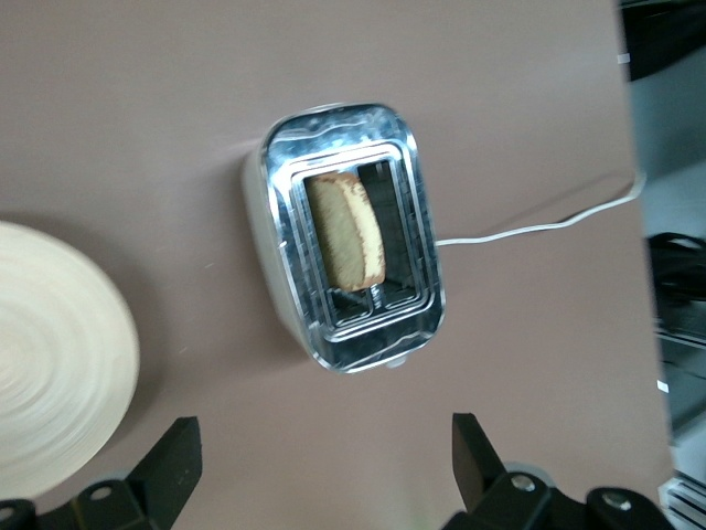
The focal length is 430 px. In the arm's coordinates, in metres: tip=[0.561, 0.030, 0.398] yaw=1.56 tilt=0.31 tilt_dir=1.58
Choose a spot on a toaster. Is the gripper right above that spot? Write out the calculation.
Toaster: pixel (366, 328)
Going straight down, the gripper lands at: (246, 281)
Error right in the picture ≈ 0.097 m
Error up in the picture ≈ -0.027 m
Picture right, in the arm's axes = (cos(yaw), sin(yaw)) = (cos(1.56), sin(1.56)) = (0.011, 1.000)
Picture up, in the arm's axes = (-sin(yaw), cos(yaw)) = (-1.000, 0.011)
Move = error right × picture right + error up × picture up = 0.097 × (0.011, 1.000) + (-0.027) × (-1.000, 0.011) = (0.028, 0.097) m
New position = tip + move = (0.561, 0.030) + (0.028, 0.097) = (0.589, 0.127) m
Distance to move = √(0.028² + 0.097²) = 0.101 m
Lined up (within 0.02 m)? 0.101 ≥ 0.02, so no
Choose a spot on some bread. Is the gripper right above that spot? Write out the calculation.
Bread: pixel (349, 236)
Going straight down, the gripper lands at: (246, 281)
Error right in the picture ≈ 0.070 m
Error up in the picture ≈ 0.063 m
Picture right, in the arm's axes = (cos(yaw), sin(yaw)) = (cos(1.56), sin(1.56)) = (0.011, 1.000)
Picture up, in the arm's axes = (-sin(yaw), cos(yaw)) = (-1.000, 0.011)
Move = error right × picture right + error up × picture up = 0.070 × (0.011, 1.000) + 0.063 × (-1.000, 0.011) = (-0.062, 0.071) m
New position = tip + move = (0.561, 0.030) + (-0.062, 0.071) = (0.499, 0.101) m
Distance to move = √((-0.062)² + 0.071²) = 0.094 m
Lined up (within 0.02 m)? 0.094 ≥ 0.02, so no
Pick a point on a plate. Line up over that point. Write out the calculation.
Plate: pixel (70, 352)
Going straight down, the gripper lands at: (246, 281)
Error right in the picture ≈ -0.192 m
Error up in the picture ≈ -0.063 m
Picture right, in the arm's axes = (cos(yaw), sin(yaw)) = (cos(1.56), sin(1.56)) = (0.011, 1.000)
Picture up, in the arm's axes = (-sin(yaw), cos(yaw)) = (-1.000, 0.011)
Move = error right × picture right + error up × picture up = -0.192 × (0.011, 1.000) + (-0.063) × (-1.000, 0.011) = (0.061, -0.193) m
New position = tip + move = (0.561, 0.030) + (0.061, -0.193) = (0.622, -0.163) m
Distance to move = √(0.061² + (-0.193)²) = 0.202 m
Already lined up (within 0.02 m)? 0.202 ≥ 0.02, so no
